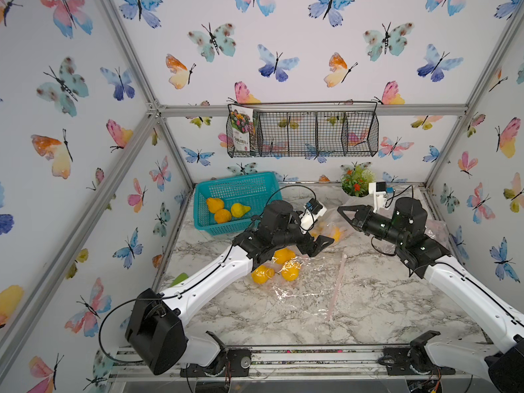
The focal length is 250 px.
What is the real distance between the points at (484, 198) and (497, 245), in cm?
17.1
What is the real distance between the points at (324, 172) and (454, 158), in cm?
56.2
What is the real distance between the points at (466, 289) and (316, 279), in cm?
52.8
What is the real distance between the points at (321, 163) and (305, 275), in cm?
54.3
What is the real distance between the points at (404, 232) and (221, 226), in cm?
68.2
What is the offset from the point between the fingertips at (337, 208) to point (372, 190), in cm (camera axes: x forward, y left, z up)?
-4.4, -8.6, 4.9
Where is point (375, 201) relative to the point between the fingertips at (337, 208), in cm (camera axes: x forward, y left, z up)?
-5.7, -9.2, 1.8
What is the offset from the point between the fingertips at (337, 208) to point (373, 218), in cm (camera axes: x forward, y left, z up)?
-7.7, -7.8, -2.6
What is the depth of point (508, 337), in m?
0.41
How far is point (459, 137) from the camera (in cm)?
102.1
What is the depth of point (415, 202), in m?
0.57
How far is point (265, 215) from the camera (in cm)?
57.8
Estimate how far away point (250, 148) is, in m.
0.93
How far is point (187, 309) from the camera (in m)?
0.43
